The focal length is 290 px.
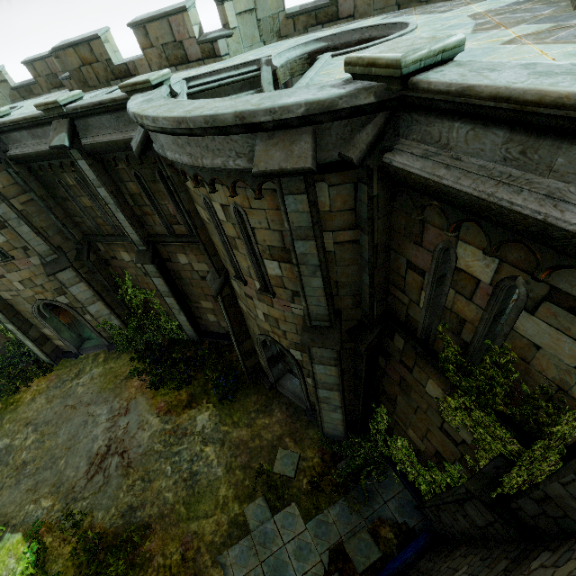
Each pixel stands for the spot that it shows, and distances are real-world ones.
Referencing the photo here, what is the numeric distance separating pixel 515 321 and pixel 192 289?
1166 centimetres

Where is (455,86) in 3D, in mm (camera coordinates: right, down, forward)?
(1610, -1929, 2762)

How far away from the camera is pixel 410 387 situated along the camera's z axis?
7.01 m

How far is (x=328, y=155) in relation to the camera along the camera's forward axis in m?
4.01

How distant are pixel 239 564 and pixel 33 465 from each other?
9.72m

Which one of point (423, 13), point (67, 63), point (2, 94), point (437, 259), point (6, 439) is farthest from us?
point (2, 94)

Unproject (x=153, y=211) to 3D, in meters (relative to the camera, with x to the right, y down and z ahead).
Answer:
(-4.80, -2.75, 10.28)

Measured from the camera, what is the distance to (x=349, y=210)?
4.91m

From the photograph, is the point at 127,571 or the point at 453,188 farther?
the point at 127,571

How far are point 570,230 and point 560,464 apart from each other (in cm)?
276

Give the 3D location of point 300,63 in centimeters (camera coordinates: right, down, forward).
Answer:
(35, -647, 830)

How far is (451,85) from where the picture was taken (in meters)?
2.79

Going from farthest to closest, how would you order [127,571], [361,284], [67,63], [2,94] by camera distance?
[2,94] > [67,63] > [127,571] > [361,284]

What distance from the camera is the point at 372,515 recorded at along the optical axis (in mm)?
8633

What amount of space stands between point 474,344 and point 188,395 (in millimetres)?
11633

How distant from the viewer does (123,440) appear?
1188cm

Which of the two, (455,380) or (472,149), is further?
(455,380)

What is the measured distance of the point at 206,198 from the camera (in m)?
6.13

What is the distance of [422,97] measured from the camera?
3143 millimetres

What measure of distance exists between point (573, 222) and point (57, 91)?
21.8 m

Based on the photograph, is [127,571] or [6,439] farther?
[6,439]

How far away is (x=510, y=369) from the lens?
3.87 m

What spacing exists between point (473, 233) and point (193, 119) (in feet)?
13.6
